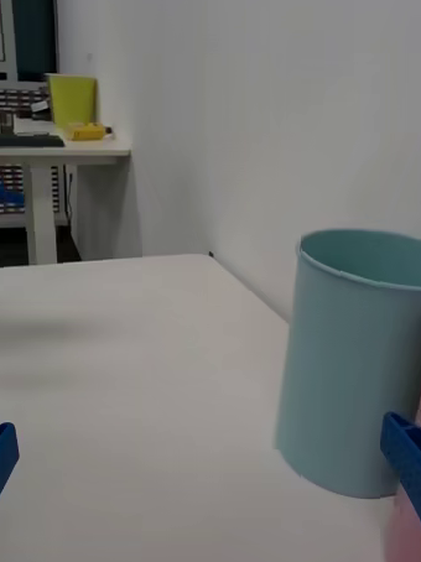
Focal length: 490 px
For the point at (84, 160) and the point at (58, 52), whose distance to the camera is larger?
(a) the point at (58, 52)
(b) the point at (84, 160)
-> (a) the point at (58, 52)
please estimate depth for the desk seen at (29, 152)
(a) 887 mm
(b) 2703 mm
(c) 509 mm
(d) 1549 mm
-> (d) 1549 mm
From the camera, how far is the point at (52, 472)?
(a) 243 mm
(b) 460 mm
(c) 874 mm
-> (b) 460 mm
Is the distance from the camera to the point at (84, 363) smaller than the distance from the camera to the point at (318, 501)?
(a) Yes
(b) No
-> (b) No
How far away from the viewer does the point at (233, 336) sit?
(a) 513 mm
(b) 242 mm
(c) 352 mm
(d) 746 mm
-> (d) 746 mm
